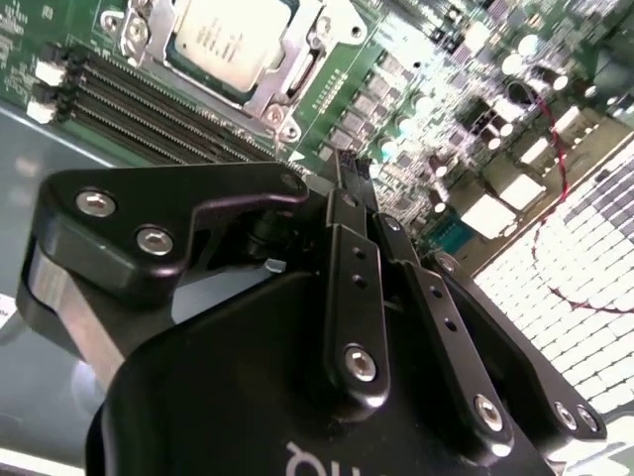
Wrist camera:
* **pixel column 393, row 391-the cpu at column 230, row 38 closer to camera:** Pixel column 393, row 391.
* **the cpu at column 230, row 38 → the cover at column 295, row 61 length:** 30 millimeters.
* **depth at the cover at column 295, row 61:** 177 millimeters.
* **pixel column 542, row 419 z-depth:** 85 millimeters.
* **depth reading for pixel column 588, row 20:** 171 millimeters.
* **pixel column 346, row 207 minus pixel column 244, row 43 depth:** -49 millimeters.
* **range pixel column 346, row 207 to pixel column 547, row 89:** 133 millimeters.
